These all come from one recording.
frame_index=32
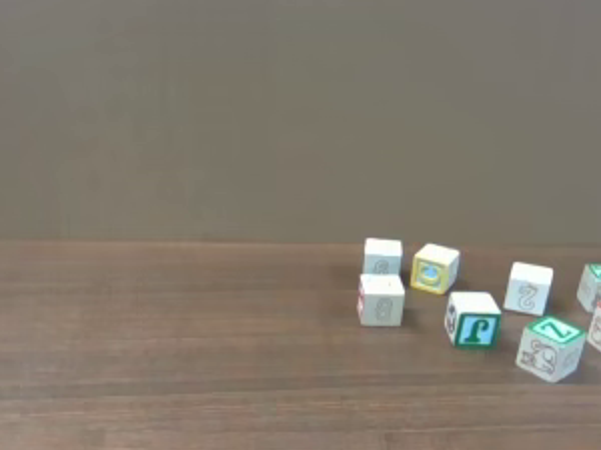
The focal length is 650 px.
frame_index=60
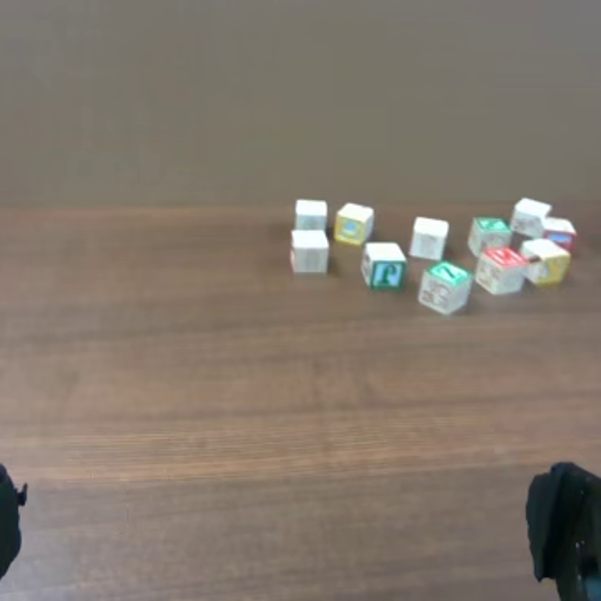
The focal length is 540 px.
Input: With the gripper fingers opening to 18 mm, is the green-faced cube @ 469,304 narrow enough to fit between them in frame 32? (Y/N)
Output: N
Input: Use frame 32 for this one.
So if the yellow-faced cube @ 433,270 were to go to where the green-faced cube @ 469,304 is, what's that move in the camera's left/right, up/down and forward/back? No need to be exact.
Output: right by 9 mm, down by 29 mm, back by 70 mm
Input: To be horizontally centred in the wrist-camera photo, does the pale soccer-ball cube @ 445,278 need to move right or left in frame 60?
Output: left
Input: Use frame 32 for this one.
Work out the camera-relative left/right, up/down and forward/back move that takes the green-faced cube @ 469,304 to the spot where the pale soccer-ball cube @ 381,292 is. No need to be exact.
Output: left by 60 mm, up by 9 mm, forward by 15 mm
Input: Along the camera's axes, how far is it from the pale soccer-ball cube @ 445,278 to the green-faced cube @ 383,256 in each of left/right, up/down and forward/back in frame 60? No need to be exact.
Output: left by 44 mm, up by 20 mm, forward by 31 mm
